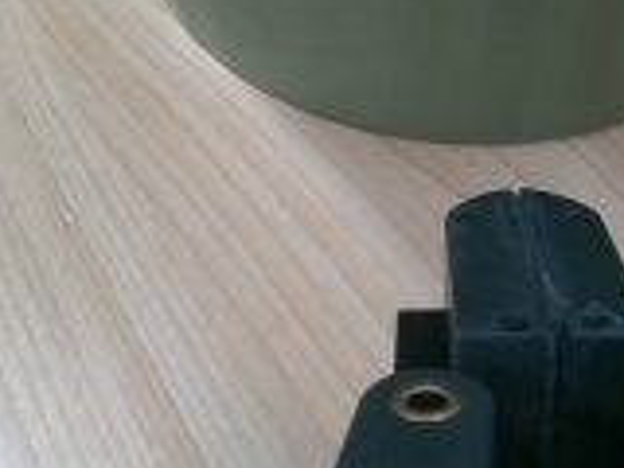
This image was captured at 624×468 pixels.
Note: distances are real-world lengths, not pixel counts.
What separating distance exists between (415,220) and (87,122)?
7.4cm

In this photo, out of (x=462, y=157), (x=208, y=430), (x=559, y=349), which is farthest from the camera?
(x=462, y=157)

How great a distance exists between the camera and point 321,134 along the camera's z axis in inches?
7.22

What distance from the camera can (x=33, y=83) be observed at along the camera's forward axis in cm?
19.6

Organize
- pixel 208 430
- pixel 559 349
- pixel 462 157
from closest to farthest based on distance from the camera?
pixel 559 349, pixel 208 430, pixel 462 157

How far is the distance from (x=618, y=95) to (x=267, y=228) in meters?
0.08

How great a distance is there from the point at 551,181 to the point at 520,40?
3.4 cm

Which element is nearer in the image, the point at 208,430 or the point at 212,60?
the point at 208,430

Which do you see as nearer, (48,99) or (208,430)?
(208,430)

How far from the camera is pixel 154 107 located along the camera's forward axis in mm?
190

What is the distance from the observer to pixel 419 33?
0.504 ft

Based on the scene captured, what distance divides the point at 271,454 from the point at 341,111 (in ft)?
0.24

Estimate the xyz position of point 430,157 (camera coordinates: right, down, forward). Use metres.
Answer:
(0.026, -0.016, 0.178)

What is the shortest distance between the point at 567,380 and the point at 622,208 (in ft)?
0.34

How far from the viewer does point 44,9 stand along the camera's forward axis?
0.687 feet

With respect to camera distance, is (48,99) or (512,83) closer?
(512,83)

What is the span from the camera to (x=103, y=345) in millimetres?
159

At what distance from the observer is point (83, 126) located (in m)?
0.19

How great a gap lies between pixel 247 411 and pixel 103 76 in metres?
0.09

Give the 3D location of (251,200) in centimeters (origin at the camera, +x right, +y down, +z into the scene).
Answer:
(-1.1, -0.7, 17.4)

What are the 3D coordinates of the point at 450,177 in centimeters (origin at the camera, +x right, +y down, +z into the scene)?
(2.9, -1.2, 17.5)

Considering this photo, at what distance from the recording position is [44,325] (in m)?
0.16

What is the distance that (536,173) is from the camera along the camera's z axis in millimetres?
175
